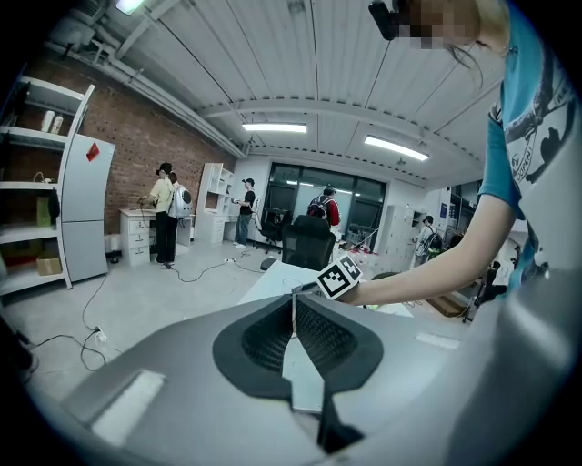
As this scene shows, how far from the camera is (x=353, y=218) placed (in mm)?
3813

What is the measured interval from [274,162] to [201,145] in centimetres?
213.2

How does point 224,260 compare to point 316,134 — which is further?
point 316,134

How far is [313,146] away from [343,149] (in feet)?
2.476

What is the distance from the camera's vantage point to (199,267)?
73.62 inches

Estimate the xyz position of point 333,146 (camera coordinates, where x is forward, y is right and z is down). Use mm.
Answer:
(2967, 974, -1985)

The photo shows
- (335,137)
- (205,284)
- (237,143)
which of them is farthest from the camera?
(237,143)

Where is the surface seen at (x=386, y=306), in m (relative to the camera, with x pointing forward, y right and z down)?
(0.495, 0.414, 0.346)

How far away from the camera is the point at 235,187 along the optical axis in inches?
154.27

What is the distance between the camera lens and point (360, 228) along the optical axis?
3.786 m

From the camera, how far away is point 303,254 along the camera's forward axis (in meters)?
1.228

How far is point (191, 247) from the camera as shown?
2.471 m

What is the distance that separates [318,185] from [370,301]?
3968 mm

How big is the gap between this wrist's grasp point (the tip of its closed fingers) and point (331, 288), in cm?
18.0

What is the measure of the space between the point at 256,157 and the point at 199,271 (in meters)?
3.470

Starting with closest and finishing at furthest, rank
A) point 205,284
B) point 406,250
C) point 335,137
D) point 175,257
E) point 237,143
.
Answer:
point 205,284
point 175,257
point 335,137
point 406,250
point 237,143

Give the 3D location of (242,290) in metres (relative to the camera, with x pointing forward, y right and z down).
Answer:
(1.644, -0.662, 0.810)

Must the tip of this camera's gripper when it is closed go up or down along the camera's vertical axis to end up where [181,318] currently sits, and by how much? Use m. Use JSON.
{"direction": "down", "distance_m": 0.768}

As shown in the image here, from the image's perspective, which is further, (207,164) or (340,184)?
(340,184)

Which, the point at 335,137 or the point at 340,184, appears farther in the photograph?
the point at 340,184

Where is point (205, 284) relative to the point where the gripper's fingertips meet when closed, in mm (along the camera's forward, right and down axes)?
(1420, -1132, 666)

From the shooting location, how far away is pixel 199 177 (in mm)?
2702

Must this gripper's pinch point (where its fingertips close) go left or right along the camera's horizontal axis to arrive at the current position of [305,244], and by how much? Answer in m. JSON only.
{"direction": "right", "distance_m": 0.101}

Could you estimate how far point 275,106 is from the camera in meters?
1.705

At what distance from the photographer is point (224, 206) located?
138.63 inches

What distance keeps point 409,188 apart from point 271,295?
4.576 meters

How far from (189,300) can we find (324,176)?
4090 mm
